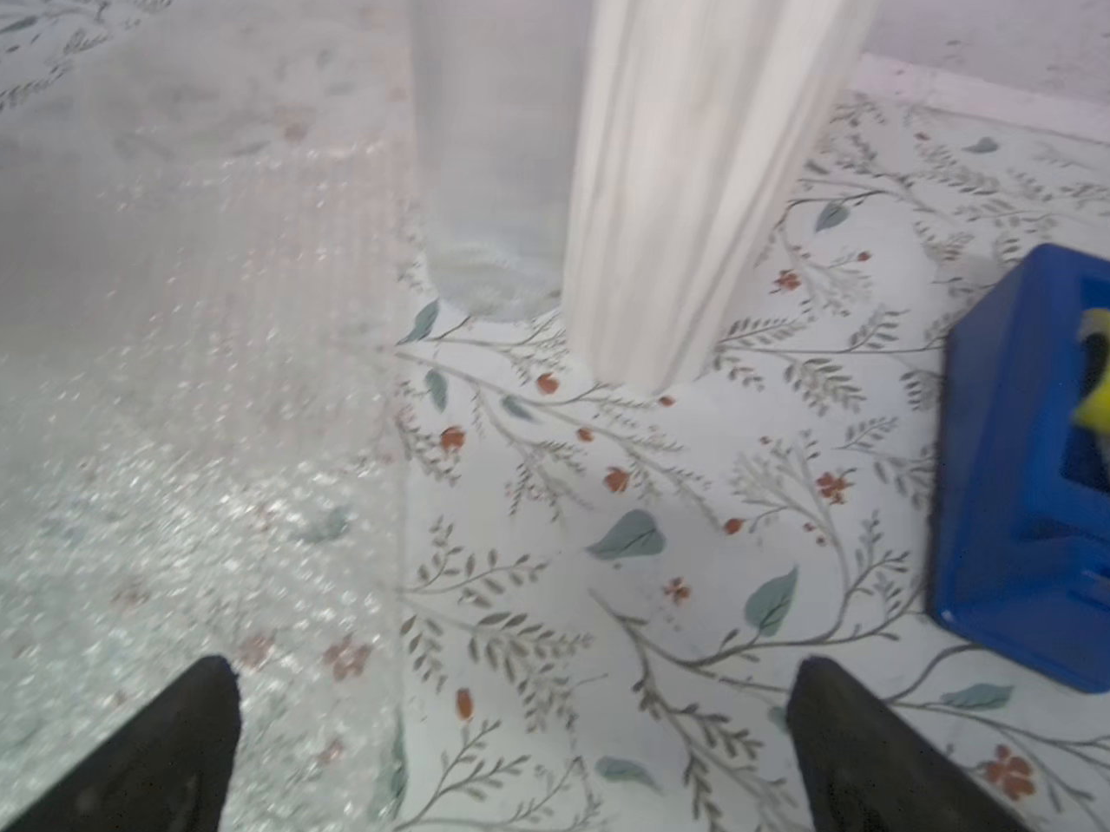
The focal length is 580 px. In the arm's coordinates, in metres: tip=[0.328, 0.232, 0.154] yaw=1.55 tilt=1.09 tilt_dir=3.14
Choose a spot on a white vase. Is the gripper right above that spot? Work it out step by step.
White vase: pixel (709, 122)
Going straight down, the gripper lands at: (530, 758)
Gap right in the image ≈ 0.053 m
Gap up in the image ≈ 0.136 m
Image right, in the arm's axes = (cos(yaw), sin(yaw)) = (cos(1.55), sin(1.55)) = (0.021, 1.000)
Image up, in the arm's axes = (-sin(yaw), cos(yaw)) = (-1.000, 0.021)
Move = gap right × image right + gap up × image up = 0.053 × (0.021, 1.000) + 0.136 × (-1.000, 0.021) = (-0.135, 0.056) m
New position = tip + move = (0.328, 0.232) + (-0.135, 0.056) = (0.193, 0.288) m
Length of the move = √((-0.135)² + 0.056²) = 0.146 m
Lined up (within 0.02 m)? 0.146 ≥ 0.02, so no
